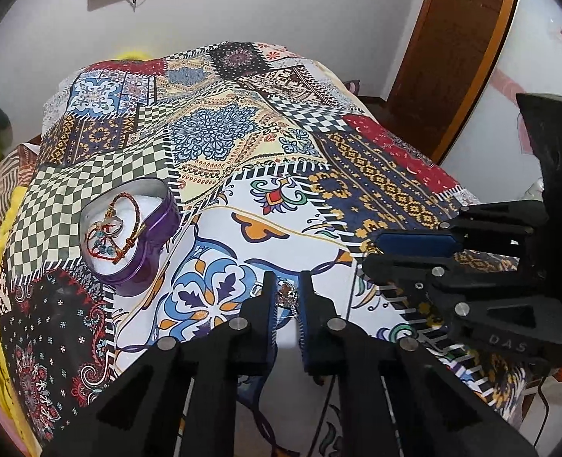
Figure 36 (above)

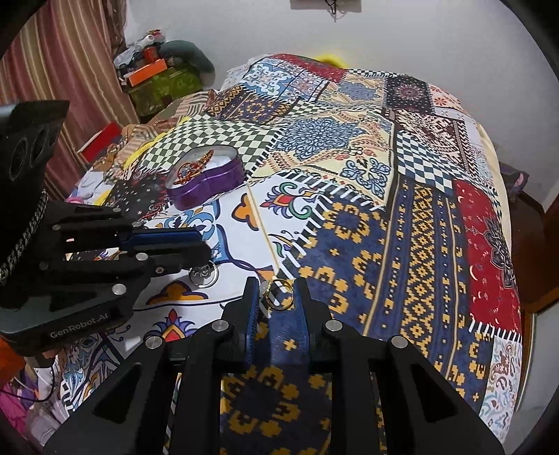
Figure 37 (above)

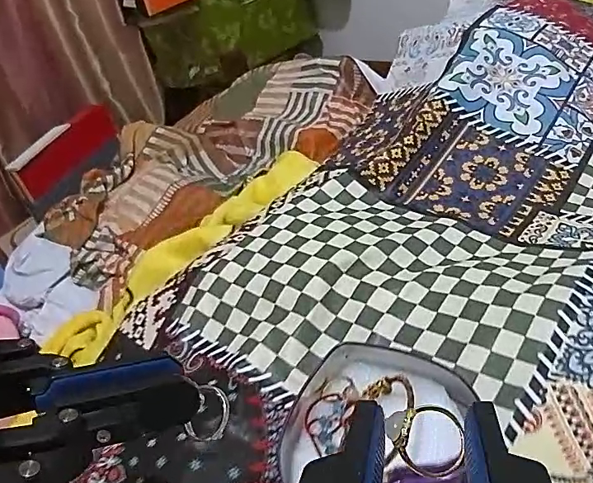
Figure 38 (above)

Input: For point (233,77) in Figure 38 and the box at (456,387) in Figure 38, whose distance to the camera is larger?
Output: point (233,77) in Figure 38
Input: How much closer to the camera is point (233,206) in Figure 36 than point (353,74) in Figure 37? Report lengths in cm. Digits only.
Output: 37.2
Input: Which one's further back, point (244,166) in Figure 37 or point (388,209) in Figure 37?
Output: point (244,166) in Figure 37
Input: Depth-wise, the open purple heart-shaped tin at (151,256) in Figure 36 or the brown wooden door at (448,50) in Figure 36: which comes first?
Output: open purple heart-shaped tin
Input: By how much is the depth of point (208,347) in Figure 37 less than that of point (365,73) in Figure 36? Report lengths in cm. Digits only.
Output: 150.0
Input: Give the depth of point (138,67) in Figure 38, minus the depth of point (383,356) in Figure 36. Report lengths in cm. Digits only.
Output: 166.8
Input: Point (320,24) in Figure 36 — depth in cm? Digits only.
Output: 108.4
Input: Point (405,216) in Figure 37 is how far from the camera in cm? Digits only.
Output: 18.5
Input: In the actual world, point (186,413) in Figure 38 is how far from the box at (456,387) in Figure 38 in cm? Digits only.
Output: 12.7
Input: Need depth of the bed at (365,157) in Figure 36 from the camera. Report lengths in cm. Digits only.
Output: 27.4
